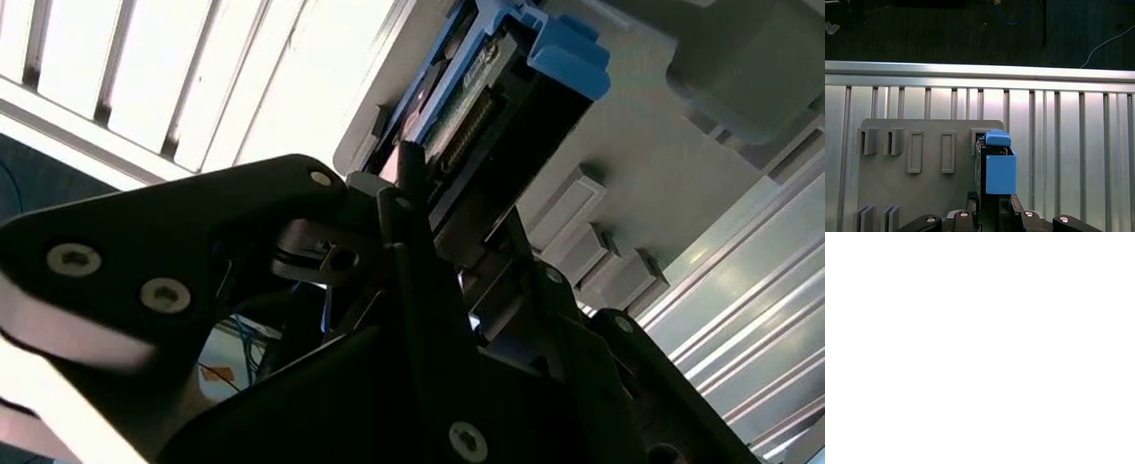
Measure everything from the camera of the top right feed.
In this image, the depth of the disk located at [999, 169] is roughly 12.7 centimeters.
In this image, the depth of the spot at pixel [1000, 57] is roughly 111.8 centimeters.
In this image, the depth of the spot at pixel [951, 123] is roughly 27.8 centimeters.
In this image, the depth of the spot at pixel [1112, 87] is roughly 30.1 centimeters.
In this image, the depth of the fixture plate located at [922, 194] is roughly 27.1 centimeters.
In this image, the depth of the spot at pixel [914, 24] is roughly 110.9 centimeters.
